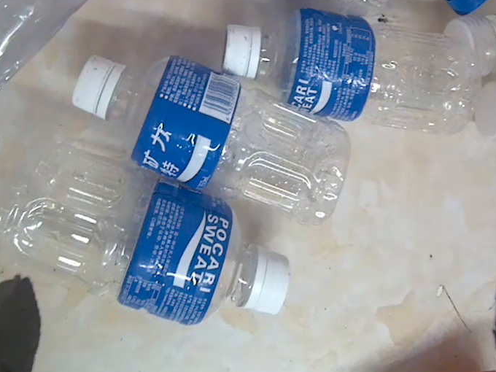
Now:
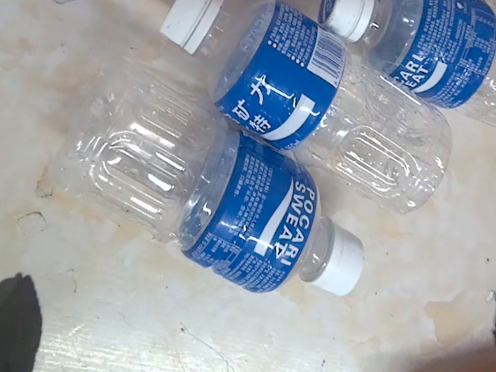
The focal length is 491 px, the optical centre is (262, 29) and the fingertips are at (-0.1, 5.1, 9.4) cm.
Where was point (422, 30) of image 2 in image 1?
[302, 56]
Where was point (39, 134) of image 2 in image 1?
out of view
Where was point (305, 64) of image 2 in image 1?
[197, 107]
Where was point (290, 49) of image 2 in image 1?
[181, 97]
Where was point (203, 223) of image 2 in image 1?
[123, 268]
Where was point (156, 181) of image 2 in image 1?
[78, 238]
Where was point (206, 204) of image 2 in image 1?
[124, 249]
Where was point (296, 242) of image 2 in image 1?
[211, 269]
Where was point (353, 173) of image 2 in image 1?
[261, 197]
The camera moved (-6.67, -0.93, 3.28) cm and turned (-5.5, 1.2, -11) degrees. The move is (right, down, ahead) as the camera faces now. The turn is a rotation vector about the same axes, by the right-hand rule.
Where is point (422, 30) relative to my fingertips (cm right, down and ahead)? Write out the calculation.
Match in image 1: (302, 56)
Lens distortion: small
With the camera's turn undone = (302, 56) rotated by (5.5, -1.2, 11) degrees = (290, 15)
Shift in x = 290 - 422 = -132 px
Pixels from centre = 290 - 262 = 28 px
Depth = (focal length * move right - pixels from centre * move ahead) / shift = (491 * (-6.67) - 28 * 3.28) / (-132) = (-3274.97 - 91.84) / (-132) = -3366.81 / (-132) = 25.5 cm
Right of the camera = (x - centre x) * depth / focal length = (422 - 262) * 25.5 / 491 = 8.3 cm
Down from the camera = (y - centre y) * depth / focal length = (30 - 29) * 25.5 / 491 = 0.1 cm
Offset = (right, down, depth) - fingertips = (8.3, 0.1, 25.5) - (-0.1, 5.1, 9.4) = (8.4, -5.0, 16.1) cm
If I closed now, would that point be between the fingertips? no
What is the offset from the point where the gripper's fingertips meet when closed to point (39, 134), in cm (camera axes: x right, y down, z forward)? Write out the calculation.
Match in image 1: out of view, so can't triangulate
Estimated depth ~ 26.3 cm
Right of the camera ~ -12.0 cm
Down from the camera ~ 5.3 cm
Offset = (right, down, depth) - fingertips = (-12.0, 5.3, 26.3) - (-0.1, 5.1, 9.4) = (-11.9, 0.2, 16.9) cm
If I closed now, would that point be between the fingertips? no
